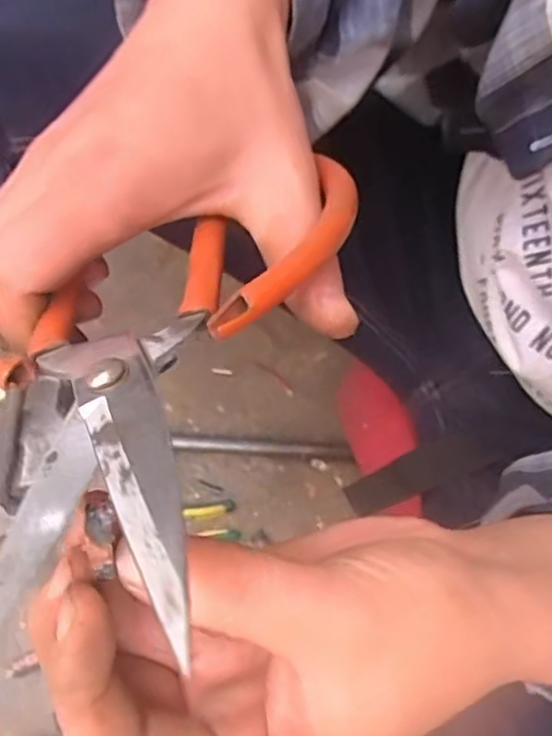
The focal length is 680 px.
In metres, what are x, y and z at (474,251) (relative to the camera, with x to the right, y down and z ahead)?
(0.119, -0.070, 0.433)

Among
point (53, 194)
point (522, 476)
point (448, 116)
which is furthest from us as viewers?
point (448, 116)

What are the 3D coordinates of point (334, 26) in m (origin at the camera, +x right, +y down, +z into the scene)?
(0.022, -0.140, 0.294)

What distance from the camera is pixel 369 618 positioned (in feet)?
0.526

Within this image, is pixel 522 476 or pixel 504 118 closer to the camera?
pixel 504 118

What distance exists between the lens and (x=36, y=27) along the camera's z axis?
0.385 metres

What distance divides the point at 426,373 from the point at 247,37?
0.958ft

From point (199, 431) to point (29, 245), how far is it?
60.5 centimetres

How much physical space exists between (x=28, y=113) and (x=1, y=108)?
15 mm

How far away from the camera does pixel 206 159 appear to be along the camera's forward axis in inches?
8.30

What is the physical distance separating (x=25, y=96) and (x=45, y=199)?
0.241 m

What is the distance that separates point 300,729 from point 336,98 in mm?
266

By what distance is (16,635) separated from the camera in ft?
2.015

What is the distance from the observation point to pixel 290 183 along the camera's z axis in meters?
0.218

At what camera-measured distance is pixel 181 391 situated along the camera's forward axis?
2.620 feet

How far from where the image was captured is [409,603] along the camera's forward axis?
165mm

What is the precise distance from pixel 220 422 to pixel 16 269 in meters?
0.612

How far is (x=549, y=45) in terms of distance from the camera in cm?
25.3

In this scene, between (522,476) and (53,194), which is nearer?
(53,194)

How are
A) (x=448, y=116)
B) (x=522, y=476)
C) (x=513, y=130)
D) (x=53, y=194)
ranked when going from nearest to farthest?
(x=53, y=194) < (x=513, y=130) < (x=522, y=476) < (x=448, y=116)

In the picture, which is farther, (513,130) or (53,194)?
(513,130)

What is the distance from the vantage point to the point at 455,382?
469 mm

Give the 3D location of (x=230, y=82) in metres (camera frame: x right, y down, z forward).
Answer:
(-0.015, -0.090, 0.222)
